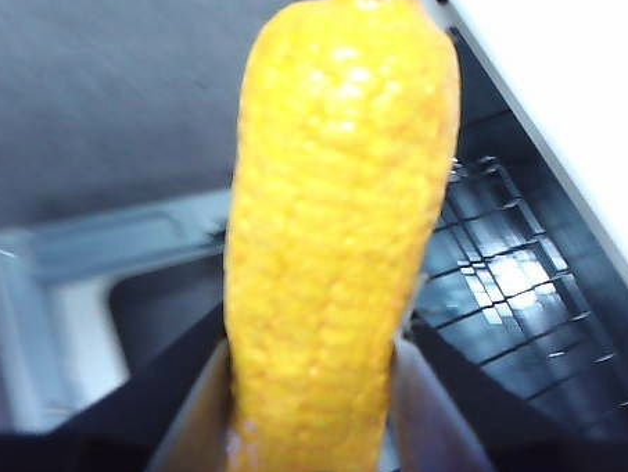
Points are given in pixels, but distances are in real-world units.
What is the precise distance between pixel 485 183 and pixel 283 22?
339 mm

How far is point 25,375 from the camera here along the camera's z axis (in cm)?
29.9

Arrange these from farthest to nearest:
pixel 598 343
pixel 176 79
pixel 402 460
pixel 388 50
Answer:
pixel 176 79 > pixel 598 343 > pixel 402 460 > pixel 388 50

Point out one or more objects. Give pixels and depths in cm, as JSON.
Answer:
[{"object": "corn", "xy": [337, 270], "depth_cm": 10.1}]

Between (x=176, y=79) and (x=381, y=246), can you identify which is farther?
(x=176, y=79)

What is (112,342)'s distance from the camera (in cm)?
32.0

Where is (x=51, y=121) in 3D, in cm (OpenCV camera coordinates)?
(-15.5, -6.8, 36.7)

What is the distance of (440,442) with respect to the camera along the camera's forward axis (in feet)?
0.310

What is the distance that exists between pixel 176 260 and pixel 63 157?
0.291 ft

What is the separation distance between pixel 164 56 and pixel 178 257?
152 mm

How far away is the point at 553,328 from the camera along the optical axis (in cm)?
38.0

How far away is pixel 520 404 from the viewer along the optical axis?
92mm

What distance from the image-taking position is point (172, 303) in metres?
0.341

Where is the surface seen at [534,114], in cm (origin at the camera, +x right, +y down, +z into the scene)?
(8.2, -4.5, 23.1)

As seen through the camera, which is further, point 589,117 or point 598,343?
point 598,343

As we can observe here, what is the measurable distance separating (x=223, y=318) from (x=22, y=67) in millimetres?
322

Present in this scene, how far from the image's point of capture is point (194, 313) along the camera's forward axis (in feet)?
1.126

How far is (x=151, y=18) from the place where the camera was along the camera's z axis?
43.3 centimetres
